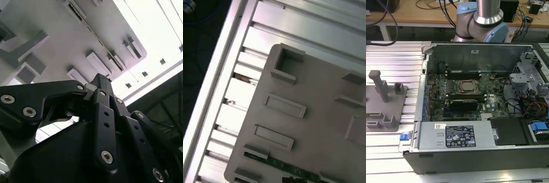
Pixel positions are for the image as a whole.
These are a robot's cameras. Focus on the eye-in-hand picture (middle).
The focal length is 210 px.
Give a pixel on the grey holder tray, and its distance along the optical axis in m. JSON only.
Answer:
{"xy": [323, 120], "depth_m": 0.287}

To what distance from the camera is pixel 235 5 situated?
0.31 meters

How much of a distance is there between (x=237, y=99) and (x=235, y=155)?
3.14 inches

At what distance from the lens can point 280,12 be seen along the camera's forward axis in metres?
0.31

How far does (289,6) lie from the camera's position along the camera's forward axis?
31.4 cm

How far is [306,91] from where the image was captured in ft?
0.96

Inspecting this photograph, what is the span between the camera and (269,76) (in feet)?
0.97

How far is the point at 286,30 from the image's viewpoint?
1.015 ft

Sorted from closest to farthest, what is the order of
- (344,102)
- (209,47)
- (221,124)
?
(344,102) < (221,124) < (209,47)

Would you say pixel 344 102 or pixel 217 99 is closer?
pixel 344 102

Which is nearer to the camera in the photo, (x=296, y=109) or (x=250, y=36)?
(x=296, y=109)

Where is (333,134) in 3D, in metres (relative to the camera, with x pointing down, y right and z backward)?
(0.060, 0.083, -0.285)

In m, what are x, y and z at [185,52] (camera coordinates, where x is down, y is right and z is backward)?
(-0.214, -0.483, -1.160)

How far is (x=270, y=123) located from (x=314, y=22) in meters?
0.16

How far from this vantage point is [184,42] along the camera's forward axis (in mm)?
1164

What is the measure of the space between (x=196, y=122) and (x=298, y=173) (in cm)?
16.2

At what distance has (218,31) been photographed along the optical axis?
1170 millimetres

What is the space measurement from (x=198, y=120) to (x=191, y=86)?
911mm
